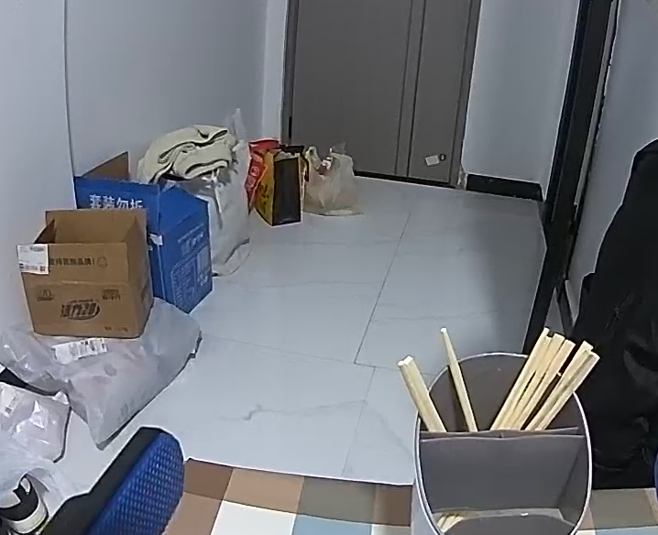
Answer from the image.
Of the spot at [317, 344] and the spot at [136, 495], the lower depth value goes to the spot at [136, 495].
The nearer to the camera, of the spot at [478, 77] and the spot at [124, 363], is the spot at [124, 363].
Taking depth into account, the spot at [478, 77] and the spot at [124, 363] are 1.9 metres apart.
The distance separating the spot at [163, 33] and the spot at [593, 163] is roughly 1.3 metres.
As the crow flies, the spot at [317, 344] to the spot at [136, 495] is 1.3 metres.
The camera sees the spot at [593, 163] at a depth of 1.4 metres.
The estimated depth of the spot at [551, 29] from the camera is 2.2 metres.
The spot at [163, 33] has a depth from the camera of 1.6 metres.
